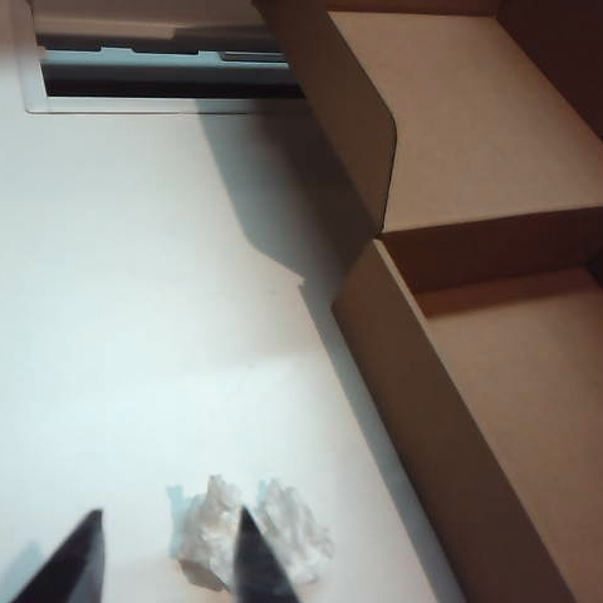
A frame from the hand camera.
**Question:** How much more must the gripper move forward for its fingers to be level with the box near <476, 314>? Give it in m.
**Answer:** Around 0.228 m.

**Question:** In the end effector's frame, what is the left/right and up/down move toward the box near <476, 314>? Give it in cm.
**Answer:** Right: 15.4 cm and down: 9.0 cm.

